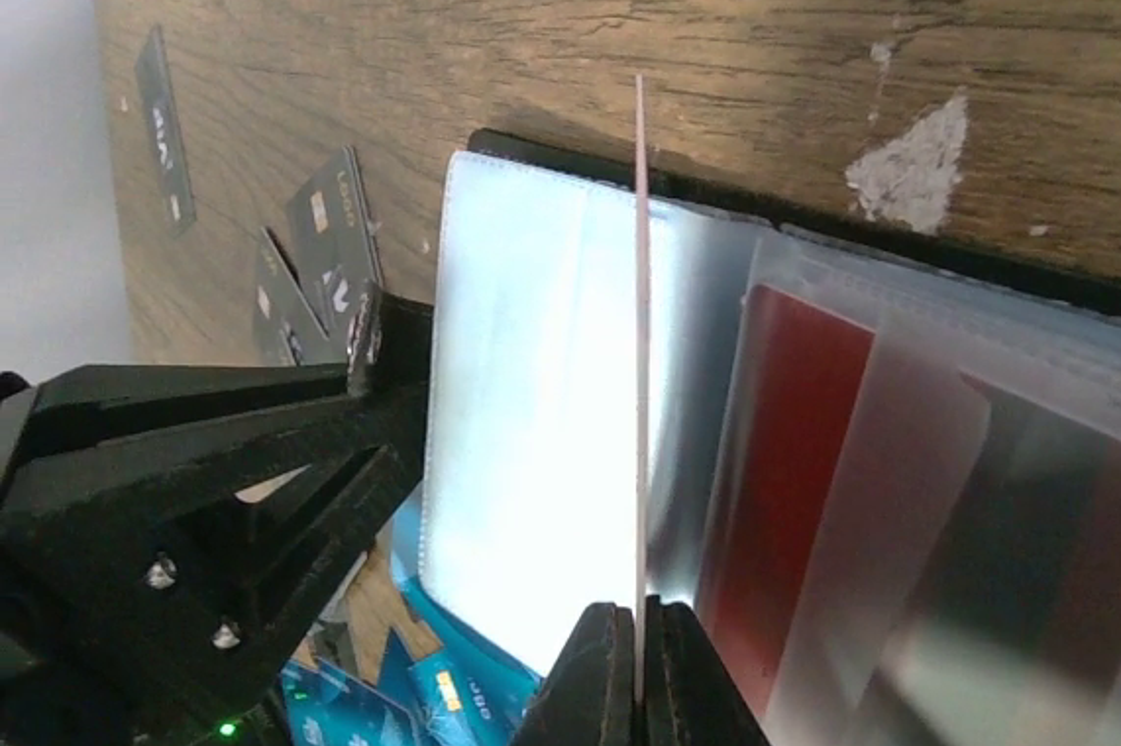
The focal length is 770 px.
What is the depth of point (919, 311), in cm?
8.7
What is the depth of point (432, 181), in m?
0.176
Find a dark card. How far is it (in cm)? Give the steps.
Position in the image: (150, 67)
Opposite edges: (146, 42), (183, 230)
Size in pixels = √((183 - 146)² + (230 - 42)²) = 192 px
Physical size ≈ 8.8 cm
Depth = focal length × physical size / size in pixels = 770 × 8.8 / 192 = 35.3 cm
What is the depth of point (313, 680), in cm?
30.8
